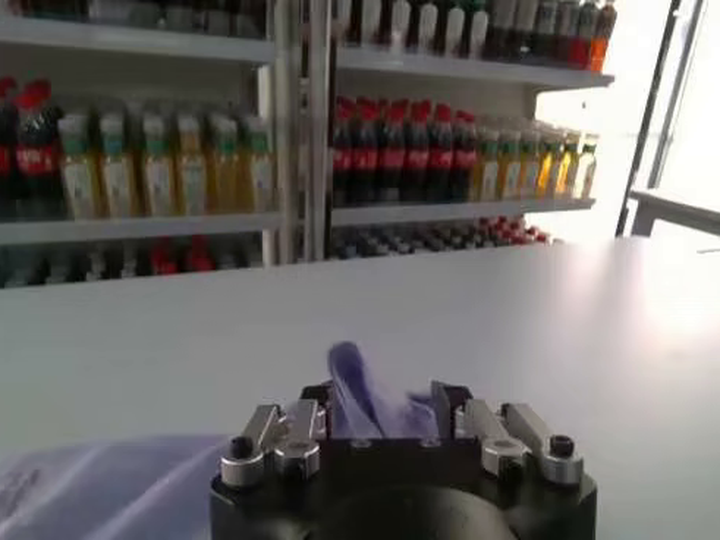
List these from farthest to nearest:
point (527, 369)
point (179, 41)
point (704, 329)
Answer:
point (179, 41) → point (704, 329) → point (527, 369)

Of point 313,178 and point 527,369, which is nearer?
point 527,369

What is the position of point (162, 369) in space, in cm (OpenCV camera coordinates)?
(-15.7, 7.9, 38.1)

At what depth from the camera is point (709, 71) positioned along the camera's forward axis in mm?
2361

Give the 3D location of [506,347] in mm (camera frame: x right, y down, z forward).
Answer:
(138, 72, 456)

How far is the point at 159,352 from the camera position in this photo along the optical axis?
15.76 inches

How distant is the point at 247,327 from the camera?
0.451 meters

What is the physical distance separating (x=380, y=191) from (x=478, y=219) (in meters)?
0.494

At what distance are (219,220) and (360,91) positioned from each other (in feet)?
2.159

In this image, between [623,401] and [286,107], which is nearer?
[623,401]

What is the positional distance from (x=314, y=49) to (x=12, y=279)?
80.8cm

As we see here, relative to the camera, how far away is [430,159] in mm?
1250

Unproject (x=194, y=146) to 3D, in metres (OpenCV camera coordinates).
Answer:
(-0.350, -0.261, 1.019)

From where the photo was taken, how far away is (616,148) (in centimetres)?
211.1

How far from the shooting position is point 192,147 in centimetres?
101.7

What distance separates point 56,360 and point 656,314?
607 millimetres

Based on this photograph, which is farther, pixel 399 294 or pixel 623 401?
pixel 399 294

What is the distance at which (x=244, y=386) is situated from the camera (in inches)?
14.42

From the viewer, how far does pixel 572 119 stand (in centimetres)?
158.6

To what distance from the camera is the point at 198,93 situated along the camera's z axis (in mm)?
1286

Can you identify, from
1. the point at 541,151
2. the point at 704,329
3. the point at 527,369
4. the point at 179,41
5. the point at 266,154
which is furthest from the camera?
the point at 541,151

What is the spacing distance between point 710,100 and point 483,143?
188.2 cm

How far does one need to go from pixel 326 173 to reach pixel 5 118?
1.985 ft
